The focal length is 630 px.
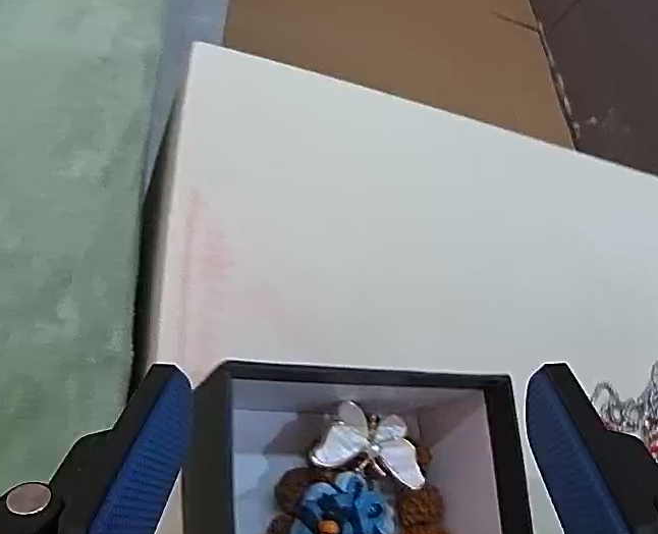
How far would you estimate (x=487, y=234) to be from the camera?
1.046ft

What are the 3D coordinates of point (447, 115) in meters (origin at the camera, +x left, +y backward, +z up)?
(-0.067, -0.344, 0.085)

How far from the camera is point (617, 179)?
390 mm

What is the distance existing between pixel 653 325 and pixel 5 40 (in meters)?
0.389

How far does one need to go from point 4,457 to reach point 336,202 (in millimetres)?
179

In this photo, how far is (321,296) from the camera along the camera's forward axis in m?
0.264

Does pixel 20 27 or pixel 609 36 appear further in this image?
pixel 609 36

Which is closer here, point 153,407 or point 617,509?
point 617,509

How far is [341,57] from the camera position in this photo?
3.197ft

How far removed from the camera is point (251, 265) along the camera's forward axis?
256mm

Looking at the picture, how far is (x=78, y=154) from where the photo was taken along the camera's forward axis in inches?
9.77

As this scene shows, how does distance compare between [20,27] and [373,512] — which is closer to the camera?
[373,512]

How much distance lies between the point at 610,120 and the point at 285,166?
37.37 inches

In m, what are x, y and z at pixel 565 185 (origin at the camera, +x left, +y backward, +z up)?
(-0.145, -0.364, 0.048)

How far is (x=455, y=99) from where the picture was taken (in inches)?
41.08

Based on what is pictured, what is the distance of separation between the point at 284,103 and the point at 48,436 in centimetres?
18.8

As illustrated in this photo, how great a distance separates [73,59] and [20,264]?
105 mm

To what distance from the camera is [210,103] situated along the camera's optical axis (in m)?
0.280

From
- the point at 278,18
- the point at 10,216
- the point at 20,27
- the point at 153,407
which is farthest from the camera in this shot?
the point at 278,18

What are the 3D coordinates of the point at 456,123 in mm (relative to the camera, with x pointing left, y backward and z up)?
(-73, -345, 81)

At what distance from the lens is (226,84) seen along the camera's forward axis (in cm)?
28.9

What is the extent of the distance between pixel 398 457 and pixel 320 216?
117mm

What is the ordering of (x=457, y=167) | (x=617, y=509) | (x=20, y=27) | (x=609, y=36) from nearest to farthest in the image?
(x=617, y=509)
(x=20, y=27)
(x=457, y=167)
(x=609, y=36)
